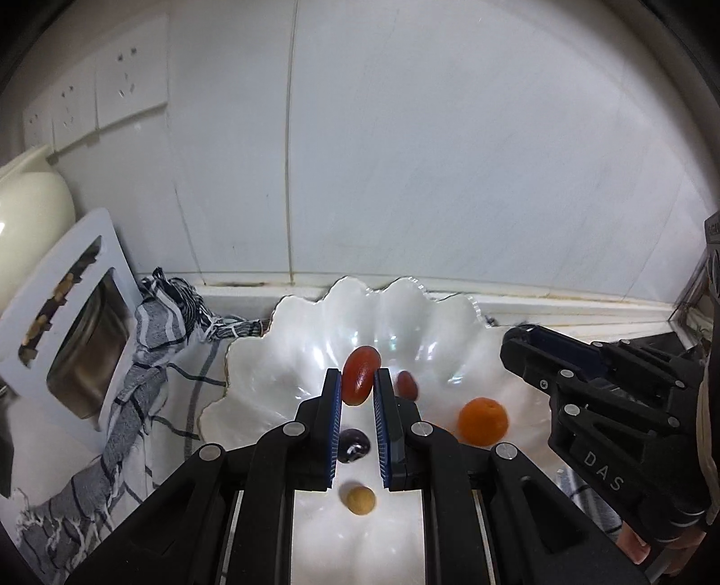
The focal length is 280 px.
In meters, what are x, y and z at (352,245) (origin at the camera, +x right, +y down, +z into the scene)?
(-0.004, -0.057, 0.262)

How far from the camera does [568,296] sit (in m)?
0.331

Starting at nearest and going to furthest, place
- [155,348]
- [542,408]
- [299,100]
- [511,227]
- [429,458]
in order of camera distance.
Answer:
[429,458]
[299,100]
[542,408]
[155,348]
[511,227]

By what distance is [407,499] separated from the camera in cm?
17.8

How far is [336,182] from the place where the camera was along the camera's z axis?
0.709 feet

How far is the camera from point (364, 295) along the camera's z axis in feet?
0.866

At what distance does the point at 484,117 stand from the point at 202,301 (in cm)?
32.4

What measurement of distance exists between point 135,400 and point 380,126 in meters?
0.319

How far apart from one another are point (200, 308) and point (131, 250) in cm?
11.6

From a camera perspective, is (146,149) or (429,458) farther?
(146,149)

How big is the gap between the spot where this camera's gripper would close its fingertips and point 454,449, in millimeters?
73

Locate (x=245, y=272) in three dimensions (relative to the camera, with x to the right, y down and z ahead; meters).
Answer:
(-0.118, -0.035, 0.274)

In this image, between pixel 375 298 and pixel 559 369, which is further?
pixel 375 298

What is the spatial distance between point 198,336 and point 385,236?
0.220m

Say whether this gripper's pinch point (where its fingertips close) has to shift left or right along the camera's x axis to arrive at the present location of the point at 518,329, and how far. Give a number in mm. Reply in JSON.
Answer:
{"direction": "right", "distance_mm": 99}

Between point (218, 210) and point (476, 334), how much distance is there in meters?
0.277

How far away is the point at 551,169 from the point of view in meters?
0.201

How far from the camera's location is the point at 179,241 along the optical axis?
0.780 ft

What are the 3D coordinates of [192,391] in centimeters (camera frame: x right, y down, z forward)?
(-16.2, 8.5, 22.9)

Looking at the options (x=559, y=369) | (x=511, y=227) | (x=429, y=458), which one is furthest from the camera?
(x=511, y=227)

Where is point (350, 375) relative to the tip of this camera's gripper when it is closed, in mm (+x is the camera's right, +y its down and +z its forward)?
(-2, -5, -16)

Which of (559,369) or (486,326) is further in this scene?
(486,326)

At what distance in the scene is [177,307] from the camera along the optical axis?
23.4cm

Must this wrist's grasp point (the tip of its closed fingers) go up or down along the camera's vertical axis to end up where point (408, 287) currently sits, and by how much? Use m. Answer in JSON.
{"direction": "up", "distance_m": 0.052}

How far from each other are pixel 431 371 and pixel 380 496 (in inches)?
5.22

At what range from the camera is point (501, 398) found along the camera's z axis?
231mm

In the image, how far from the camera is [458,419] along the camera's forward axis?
214 millimetres
